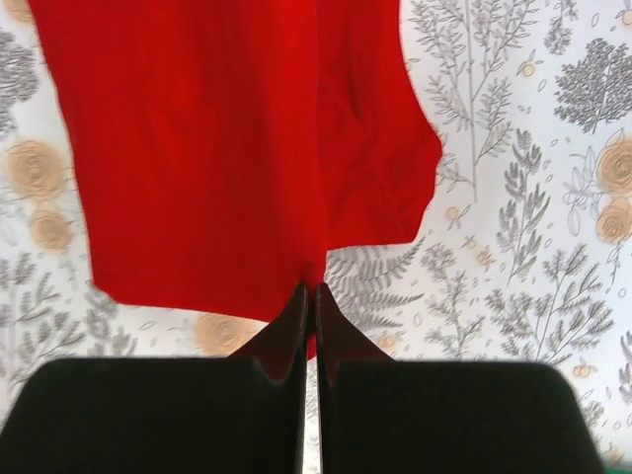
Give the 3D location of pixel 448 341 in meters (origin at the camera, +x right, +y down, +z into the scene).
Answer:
(0.102, 0.077, 0.297)

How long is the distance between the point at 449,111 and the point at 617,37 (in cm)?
12.0

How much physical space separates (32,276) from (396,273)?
0.863 ft

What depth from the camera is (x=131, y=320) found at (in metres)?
0.285

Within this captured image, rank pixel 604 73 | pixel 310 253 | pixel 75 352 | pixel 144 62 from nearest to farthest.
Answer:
pixel 310 253, pixel 144 62, pixel 604 73, pixel 75 352

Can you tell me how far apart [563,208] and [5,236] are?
39.8 centimetres

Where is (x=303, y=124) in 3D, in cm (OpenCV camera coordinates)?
(-0.5, -4.9, 16.3)

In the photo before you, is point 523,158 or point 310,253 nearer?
point 310,253

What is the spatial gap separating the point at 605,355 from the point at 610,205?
0.395ft

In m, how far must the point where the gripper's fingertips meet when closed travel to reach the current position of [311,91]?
0.084

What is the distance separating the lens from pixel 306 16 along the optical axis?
15.7 cm

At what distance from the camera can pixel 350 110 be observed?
0.816 ft

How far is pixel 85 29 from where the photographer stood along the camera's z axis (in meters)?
0.231

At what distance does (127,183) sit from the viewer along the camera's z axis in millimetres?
254

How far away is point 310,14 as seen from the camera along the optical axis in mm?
157

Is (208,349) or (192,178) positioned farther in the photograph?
(208,349)

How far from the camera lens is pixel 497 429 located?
3.0 cm

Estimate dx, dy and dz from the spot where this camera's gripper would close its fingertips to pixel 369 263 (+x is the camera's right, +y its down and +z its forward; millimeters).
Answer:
(40, -3, 133)

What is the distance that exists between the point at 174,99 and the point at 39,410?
0.246 m

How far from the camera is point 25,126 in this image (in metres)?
0.255

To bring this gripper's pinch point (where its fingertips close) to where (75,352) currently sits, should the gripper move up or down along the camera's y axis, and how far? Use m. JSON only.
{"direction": "down", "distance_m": 0.064}

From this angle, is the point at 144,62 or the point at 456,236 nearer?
the point at 144,62

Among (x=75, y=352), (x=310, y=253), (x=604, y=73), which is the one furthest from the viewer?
(x=75, y=352)

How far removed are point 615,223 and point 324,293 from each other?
0.267m

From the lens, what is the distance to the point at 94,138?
0.248 metres

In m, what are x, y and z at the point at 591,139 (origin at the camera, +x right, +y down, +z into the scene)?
(0.193, -0.071, 0.269)

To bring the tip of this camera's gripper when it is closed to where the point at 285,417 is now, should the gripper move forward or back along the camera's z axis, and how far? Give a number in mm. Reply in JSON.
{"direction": "back", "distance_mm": 99}
